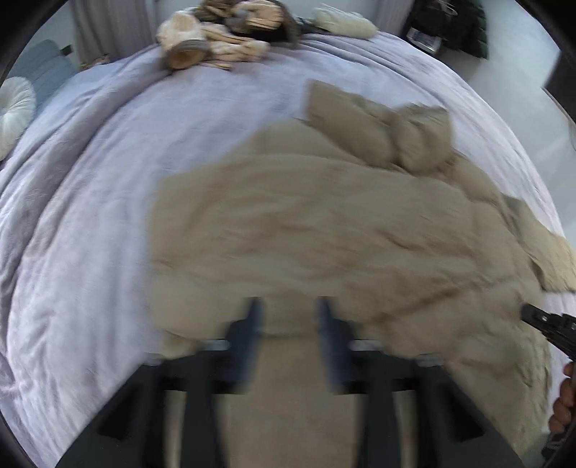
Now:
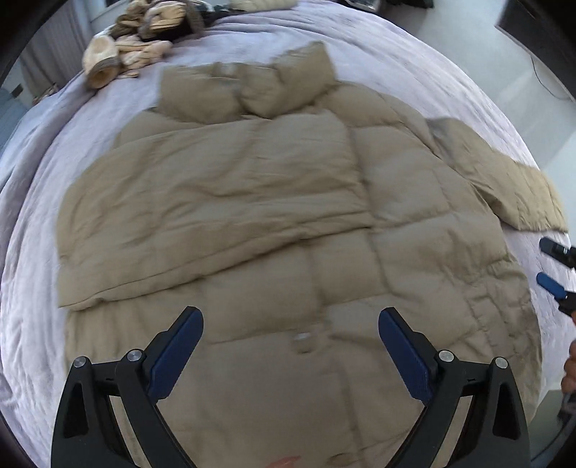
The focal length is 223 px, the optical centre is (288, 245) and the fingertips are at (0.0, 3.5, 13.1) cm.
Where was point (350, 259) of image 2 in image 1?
[471, 307]
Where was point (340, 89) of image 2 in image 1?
[457, 161]
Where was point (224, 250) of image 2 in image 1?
[408, 295]
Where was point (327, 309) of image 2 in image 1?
[459, 342]
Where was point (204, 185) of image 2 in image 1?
[394, 234]
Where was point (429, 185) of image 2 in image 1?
[507, 256]
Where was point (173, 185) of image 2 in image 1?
[368, 227]
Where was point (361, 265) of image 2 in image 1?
[476, 312]
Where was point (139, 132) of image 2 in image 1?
[304, 147]
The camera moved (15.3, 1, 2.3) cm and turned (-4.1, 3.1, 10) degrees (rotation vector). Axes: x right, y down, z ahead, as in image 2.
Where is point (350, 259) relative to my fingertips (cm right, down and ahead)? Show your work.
Same point in image 1: (471, 307)
Lens distortion: too large to triangulate
Depth: about 16.8 cm
Right of the camera = (x - centre x) * depth / focal length = (350 - 288) * 16.8 / 223 = 4.7 cm
Down from the camera = (y - centre y) * depth / focal length = (259 - 245) * 16.8 / 223 = 1.1 cm
From the fingertips = (right, down, depth) - fingertips = (4.7, 1.1, 16.8) - (0.0, 3.5, 13.1) = (4.7, -2.4, 3.7) cm
Would closing now pinch that exact spot? no
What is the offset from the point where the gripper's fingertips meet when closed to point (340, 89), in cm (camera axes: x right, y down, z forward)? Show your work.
Same point in image 1: (457, 161)
Lens distortion: too large to triangulate
Depth: about 22.7 cm
Right of the camera: about 6.6 cm
Down from the camera: about -19.8 cm
From the fingertips = (right, down, depth) - fingertips = (6.6, -19.8, 22.7) - (0.0, 3.5, 13.1) = (6.6, -23.3, 9.6) cm
Would closing now pinch that exact spot? no
